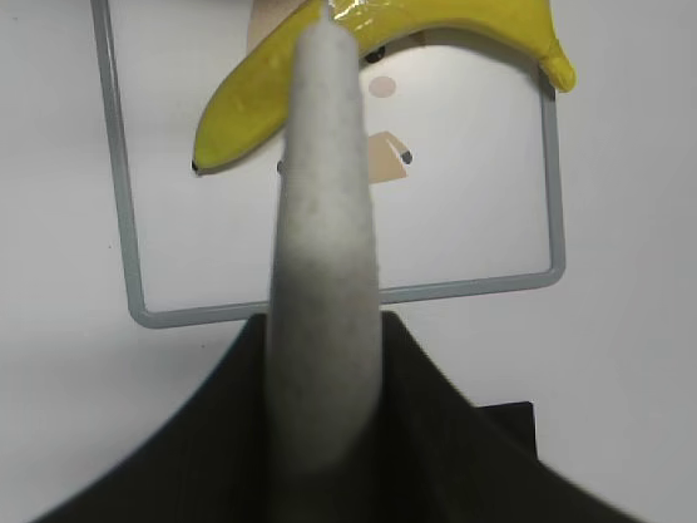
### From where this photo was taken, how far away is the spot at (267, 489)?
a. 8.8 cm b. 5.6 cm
a

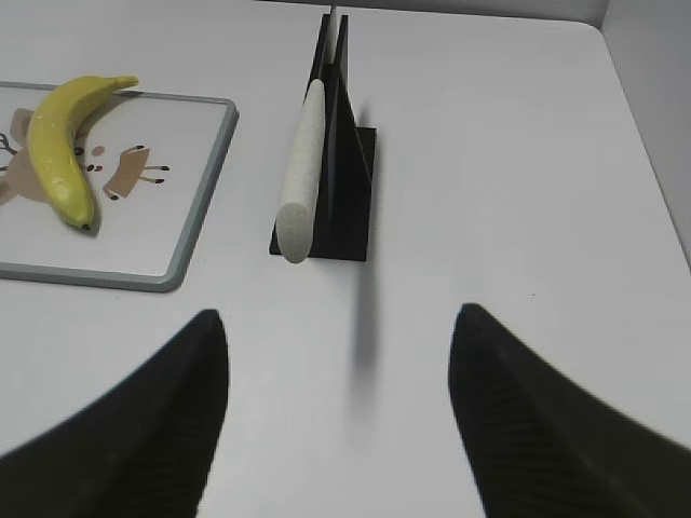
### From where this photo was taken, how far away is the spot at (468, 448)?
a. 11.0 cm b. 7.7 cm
a

